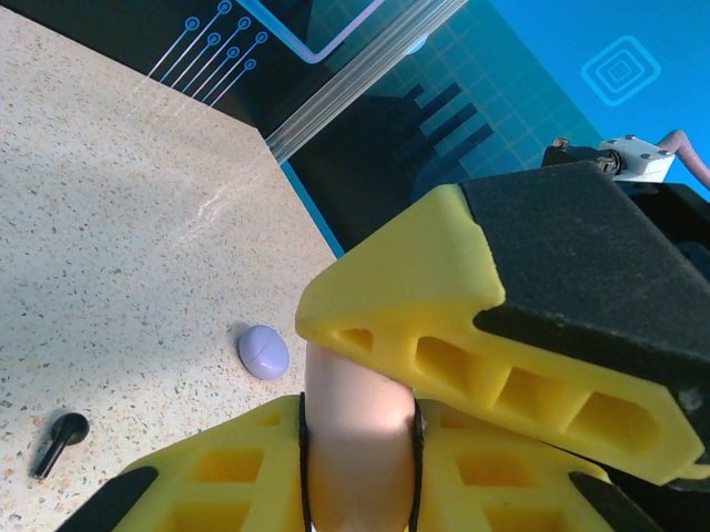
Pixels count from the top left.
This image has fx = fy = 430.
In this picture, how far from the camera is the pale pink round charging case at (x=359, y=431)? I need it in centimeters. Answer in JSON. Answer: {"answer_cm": 7.2}
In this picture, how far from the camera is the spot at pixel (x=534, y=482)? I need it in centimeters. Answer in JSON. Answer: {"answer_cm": 6.9}
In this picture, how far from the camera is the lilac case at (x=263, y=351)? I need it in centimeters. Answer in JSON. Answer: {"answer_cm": 35.9}
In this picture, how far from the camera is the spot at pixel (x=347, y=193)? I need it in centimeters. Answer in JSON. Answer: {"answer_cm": 75.0}
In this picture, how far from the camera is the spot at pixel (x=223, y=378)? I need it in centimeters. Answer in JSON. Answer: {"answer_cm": 33.3}
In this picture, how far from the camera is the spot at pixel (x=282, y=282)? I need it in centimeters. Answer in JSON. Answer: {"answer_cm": 49.5}
